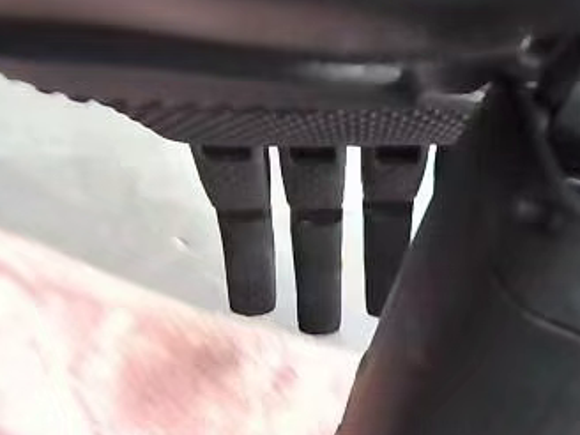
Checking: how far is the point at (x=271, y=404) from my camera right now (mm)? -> about 157 mm
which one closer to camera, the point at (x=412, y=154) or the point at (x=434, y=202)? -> the point at (x=434, y=202)
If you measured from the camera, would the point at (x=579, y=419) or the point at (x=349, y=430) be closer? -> the point at (x=579, y=419)
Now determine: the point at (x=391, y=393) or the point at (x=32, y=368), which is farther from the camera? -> the point at (x=32, y=368)
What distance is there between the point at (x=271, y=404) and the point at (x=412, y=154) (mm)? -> about 85 mm
